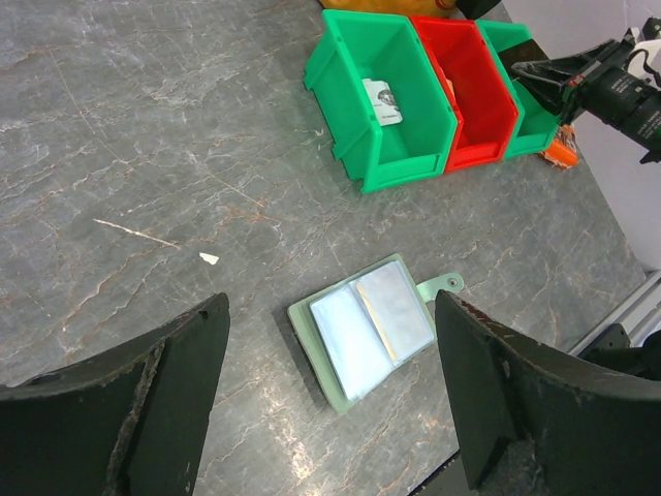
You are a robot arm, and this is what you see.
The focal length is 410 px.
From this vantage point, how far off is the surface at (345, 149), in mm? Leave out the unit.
431
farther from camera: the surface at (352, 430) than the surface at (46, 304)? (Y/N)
Y.
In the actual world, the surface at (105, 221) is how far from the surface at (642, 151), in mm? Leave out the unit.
792
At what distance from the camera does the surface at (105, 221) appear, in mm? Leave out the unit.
325
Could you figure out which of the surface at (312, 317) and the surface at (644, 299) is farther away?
surface at (644, 299)
